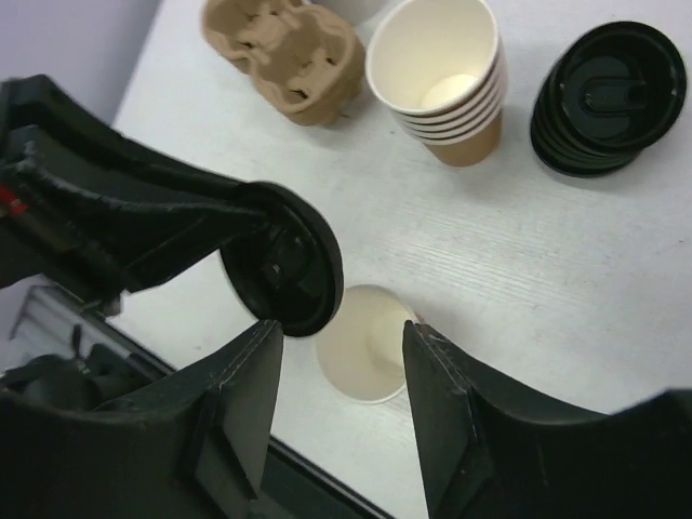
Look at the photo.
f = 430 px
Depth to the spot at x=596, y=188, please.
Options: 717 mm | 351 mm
351 mm
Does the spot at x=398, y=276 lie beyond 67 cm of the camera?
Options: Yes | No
No
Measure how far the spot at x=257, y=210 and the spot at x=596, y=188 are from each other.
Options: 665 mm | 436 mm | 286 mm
286 mm
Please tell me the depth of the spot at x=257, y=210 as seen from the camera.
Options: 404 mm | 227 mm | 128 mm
227 mm
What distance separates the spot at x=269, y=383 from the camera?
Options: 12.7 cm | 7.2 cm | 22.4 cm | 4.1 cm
12.7 cm
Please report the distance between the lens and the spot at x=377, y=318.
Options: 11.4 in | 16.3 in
16.3 in
